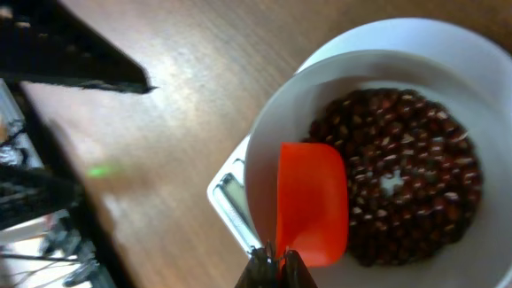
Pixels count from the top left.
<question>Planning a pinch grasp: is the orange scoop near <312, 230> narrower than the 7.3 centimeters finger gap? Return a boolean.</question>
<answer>True</answer>
